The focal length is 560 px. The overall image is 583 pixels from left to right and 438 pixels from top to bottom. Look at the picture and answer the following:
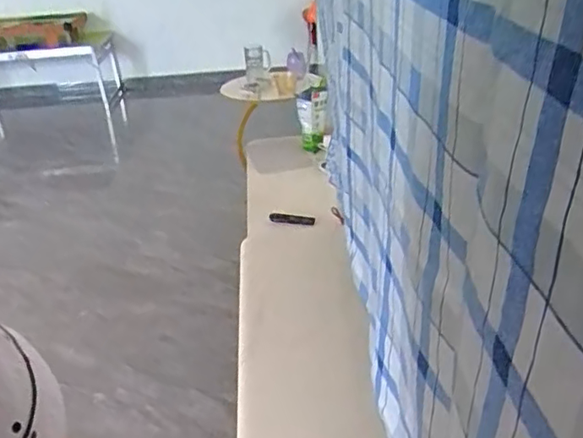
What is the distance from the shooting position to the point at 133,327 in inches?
77.32

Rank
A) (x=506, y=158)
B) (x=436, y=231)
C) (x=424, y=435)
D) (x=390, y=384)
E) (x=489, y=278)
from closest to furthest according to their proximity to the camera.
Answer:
(x=506, y=158)
(x=489, y=278)
(x=436, y=231)
(x=424, y=435)
(x=390, y=384)

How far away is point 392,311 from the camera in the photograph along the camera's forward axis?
67.3cm

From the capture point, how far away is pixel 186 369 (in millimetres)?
1780

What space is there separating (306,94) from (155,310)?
1035mm

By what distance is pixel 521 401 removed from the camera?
288mm

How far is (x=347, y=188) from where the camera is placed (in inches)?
40.80

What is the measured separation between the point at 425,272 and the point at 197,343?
1555 mm

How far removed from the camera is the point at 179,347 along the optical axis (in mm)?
1899

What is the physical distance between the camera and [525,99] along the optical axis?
0.874 ft

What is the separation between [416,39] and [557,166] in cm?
26.8

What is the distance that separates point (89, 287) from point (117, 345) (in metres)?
0.311

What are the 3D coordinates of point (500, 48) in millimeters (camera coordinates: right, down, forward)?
(109, -89, 291)

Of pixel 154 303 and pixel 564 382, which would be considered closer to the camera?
pixel 564 382

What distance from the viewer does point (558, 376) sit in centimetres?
25.3

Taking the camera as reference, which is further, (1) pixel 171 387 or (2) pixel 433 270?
(1) pixel 171 387

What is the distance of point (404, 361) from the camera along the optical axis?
0.637 m

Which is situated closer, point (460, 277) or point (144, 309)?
point (460, 277)

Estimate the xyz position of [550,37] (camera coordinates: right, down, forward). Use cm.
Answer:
(11.5, -8.0, 24.7)

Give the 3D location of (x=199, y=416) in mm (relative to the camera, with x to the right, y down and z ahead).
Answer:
(-261, 562, 1586)

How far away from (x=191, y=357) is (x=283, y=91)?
4.001ft

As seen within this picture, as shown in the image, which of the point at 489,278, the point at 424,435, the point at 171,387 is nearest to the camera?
the point at 489,278

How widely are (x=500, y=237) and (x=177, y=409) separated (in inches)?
58.18
